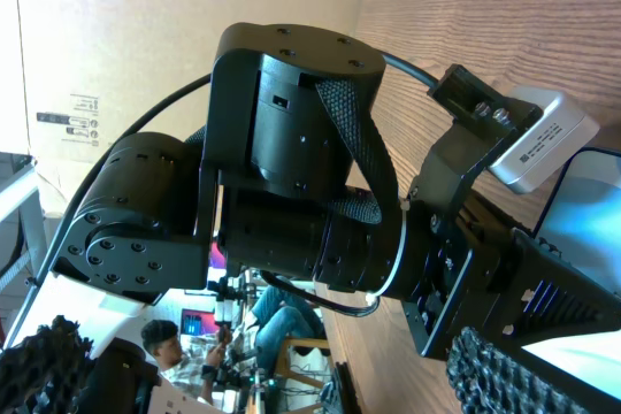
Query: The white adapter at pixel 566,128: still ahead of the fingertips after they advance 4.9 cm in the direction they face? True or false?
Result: true
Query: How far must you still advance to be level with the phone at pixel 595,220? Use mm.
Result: 131 mm
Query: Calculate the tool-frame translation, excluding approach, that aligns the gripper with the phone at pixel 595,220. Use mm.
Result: right by 192 mm, down by 30 mm
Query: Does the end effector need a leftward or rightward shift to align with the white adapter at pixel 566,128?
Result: right
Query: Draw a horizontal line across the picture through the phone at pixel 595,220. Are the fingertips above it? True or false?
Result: false
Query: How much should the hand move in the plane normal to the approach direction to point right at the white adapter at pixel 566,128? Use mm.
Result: right by 123 mm, up by 36 mm
